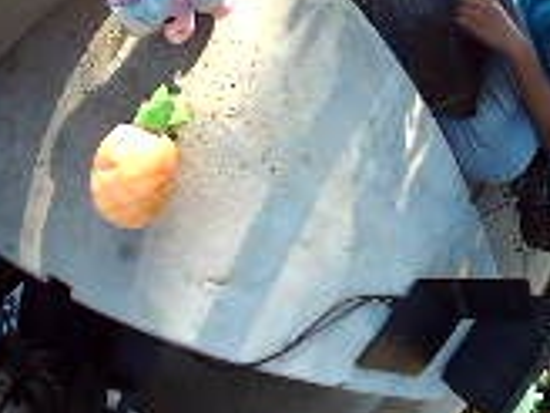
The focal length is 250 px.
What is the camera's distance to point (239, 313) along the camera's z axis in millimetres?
372

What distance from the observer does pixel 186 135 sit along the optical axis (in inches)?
11.87

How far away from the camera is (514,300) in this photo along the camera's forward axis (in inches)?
13.90

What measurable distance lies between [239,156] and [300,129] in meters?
0.09

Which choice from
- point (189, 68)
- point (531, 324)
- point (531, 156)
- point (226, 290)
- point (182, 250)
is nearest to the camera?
point (189, 68)

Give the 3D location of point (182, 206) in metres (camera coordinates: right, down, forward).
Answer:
(-0.117, -0.002, 0.316)

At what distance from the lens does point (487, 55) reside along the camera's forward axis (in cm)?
47.3

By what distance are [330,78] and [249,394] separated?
1295 mm

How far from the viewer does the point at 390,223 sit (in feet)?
1.43

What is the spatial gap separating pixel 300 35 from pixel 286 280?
36.3 centimetres

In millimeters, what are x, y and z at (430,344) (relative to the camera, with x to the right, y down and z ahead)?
(441, 383, 564)

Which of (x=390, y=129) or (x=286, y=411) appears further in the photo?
(x=286, y=411)

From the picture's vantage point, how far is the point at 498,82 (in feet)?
1.42

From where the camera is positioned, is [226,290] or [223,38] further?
[226,290]

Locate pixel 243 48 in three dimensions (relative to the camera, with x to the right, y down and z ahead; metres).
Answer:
(-0.045, -0.203, 0.303)

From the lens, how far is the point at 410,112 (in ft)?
1.34

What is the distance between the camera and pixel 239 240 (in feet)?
1.15

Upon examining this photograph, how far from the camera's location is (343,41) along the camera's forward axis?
0.35 m

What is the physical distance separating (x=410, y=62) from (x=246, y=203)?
2.365 ft

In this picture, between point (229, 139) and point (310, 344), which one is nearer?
point (229, 139)

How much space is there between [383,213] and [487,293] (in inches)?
11.48

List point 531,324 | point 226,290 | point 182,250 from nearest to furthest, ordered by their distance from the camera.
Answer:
point 182,250
point 226,290
point 531,324

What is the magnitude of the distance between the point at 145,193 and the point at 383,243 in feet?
1.29
